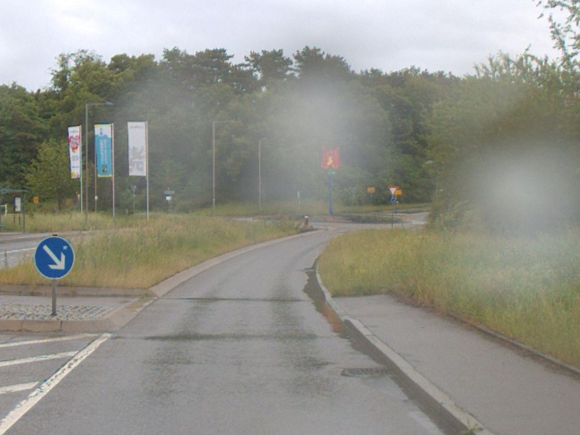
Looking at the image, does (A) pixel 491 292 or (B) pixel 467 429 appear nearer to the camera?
(B) pixel 467 429

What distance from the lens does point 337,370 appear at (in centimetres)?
1145

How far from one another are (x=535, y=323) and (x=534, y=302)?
0.37 m

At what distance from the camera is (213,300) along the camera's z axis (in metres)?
15.9

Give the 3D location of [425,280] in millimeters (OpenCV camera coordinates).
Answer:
(2427, 1088, 19782)

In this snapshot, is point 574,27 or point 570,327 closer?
point 570,327

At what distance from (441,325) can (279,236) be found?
163ft

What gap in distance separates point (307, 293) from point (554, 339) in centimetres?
1265

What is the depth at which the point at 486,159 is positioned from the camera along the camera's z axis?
3907 centimetres

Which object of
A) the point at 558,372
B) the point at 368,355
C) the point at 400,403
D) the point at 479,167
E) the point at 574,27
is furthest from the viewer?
the point at 479,167

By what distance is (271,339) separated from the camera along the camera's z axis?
1403cm

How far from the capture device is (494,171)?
131 ft

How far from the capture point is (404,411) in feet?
29.3

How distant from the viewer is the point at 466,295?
1590cm

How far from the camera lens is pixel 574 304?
13.5 m

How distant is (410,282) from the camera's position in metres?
21.4

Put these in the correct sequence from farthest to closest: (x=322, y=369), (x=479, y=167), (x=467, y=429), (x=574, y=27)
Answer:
(x=479, y=167), (x=574, y=27), (x=322, y=369), (x=467, y=429)

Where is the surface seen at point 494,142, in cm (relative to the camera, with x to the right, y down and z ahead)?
(773, -273, 4187)

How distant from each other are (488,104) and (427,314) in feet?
84.8

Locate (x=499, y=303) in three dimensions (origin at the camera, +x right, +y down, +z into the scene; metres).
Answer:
(2.77, 1.09, 14.61)

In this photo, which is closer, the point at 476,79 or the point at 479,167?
the point at 479,167

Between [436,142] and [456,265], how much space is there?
72.4 feet

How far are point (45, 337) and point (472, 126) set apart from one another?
28183 millimetres
